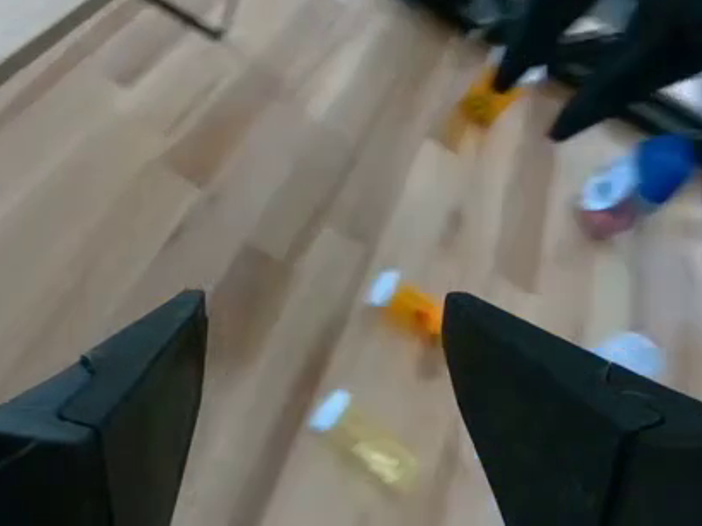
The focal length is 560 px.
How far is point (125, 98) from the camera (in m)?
0.421
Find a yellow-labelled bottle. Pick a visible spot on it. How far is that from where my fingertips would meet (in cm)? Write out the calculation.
Where the fingertips would meet: pixel (337, 319), depth ≈ 11.0 cm
Yellow-labelled bottle: pixel (368, 446), depth ≈ 34.1 cm
Forward = object depth − fingertip depth = 34.1 − 11.0 = 23.1 cm
Right of the fingertips ≈ 4.1 cm
Down from the fingertips ≈ 11.9 cm
Straight-line distance = √(forward² + right² + down²) = √(23.1² + 4.1² + 11.9²) = 26.3 cm
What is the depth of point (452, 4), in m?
0.608
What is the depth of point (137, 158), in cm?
39.5
